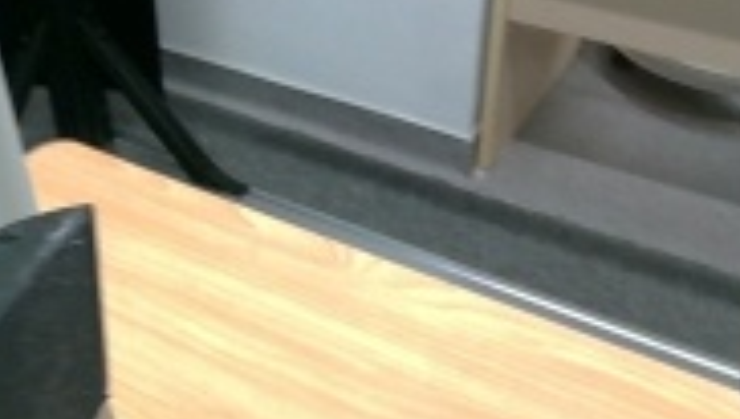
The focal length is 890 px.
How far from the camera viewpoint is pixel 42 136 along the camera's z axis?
1.882 meters

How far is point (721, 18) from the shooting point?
4.488 feet

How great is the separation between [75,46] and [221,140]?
36.1 cm

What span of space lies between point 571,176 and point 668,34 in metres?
0.391

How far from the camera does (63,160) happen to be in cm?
71.6

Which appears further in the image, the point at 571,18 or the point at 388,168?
the point at 388,168

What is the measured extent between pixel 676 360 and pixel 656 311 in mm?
331

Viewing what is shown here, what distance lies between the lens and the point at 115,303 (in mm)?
586

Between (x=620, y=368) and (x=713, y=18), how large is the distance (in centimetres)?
98.7

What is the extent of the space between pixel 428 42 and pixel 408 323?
1106 mm

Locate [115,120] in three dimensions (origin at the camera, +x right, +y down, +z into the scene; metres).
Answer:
(-0.552, -0.195, 1.909)

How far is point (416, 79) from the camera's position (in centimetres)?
167.1

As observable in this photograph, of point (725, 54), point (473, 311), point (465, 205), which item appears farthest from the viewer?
point (465, 205)

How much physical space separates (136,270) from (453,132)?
115.1 centimetres

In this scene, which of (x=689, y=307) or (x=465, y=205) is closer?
(x=689, y=307)

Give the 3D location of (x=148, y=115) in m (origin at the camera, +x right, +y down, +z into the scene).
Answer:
(-0.404, -0.171, 1.604)

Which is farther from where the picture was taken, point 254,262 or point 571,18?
point 571,18

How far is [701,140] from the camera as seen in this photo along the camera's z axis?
72.59 inches

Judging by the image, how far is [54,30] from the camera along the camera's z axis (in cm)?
156.8

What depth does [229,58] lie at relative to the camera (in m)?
1.867

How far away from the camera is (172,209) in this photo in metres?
0.666

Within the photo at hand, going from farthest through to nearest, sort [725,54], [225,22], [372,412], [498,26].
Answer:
[225,22] → [498,26] → [725,54] → [372,412]

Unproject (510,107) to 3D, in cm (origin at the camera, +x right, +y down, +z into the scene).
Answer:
(27.7, -20.2, 175.7)
